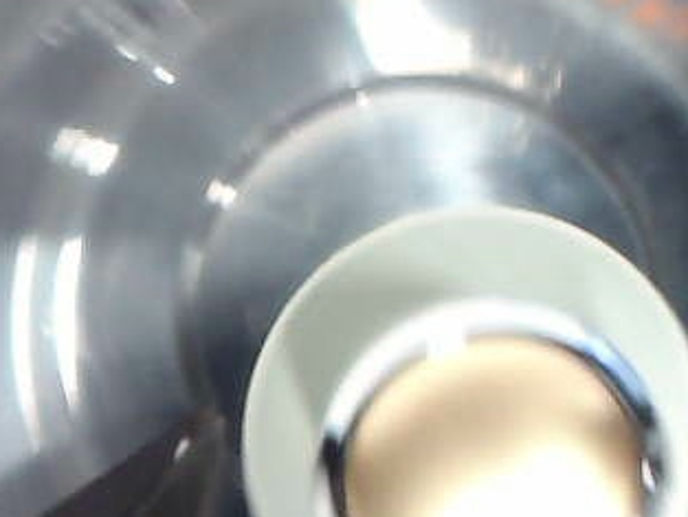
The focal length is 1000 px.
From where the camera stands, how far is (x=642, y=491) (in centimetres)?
13.6

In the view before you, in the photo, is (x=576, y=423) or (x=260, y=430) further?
(x=260, y=430)

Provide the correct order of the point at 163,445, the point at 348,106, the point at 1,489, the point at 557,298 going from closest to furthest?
the point at 163,445, the point at 557,298, the point at 1,489, the point at 348,106

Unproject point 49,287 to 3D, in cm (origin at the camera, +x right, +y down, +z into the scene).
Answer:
(-7.0, 0.7, 25.3)

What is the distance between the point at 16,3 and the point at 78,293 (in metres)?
0.092

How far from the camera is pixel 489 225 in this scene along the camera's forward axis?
145 mm

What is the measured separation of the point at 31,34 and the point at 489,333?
0.119 meters

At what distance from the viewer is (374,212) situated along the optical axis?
293mm

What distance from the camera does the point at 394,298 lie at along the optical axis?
0.137 metres

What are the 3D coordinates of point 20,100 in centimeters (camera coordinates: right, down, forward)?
(-6.5, -3.2, 21.0)

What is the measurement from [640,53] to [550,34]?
0.025 metres

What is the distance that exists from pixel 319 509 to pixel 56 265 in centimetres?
13.8

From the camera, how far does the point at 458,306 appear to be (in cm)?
13.3

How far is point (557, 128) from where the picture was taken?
0.939 ft

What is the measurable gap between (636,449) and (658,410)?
0.56 inches

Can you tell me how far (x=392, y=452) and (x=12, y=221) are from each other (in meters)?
0.127

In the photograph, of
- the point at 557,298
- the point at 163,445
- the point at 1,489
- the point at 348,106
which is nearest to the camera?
the point at 163,445

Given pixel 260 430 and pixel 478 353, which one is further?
pixel 260 430

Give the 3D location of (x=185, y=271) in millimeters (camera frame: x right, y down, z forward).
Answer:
(-45, 4, 293)

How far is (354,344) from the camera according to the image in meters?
0.136

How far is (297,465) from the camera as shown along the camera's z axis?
0.463 ft

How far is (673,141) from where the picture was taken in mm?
277

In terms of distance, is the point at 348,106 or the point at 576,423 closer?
the point at 576,423
